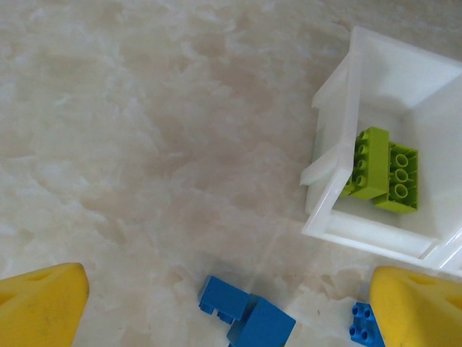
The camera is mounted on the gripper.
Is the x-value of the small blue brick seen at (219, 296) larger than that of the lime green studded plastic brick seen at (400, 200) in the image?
no
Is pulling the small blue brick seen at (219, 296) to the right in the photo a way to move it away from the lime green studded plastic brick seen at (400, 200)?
no
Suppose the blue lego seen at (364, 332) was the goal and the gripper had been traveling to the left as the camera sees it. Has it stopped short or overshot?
overshot
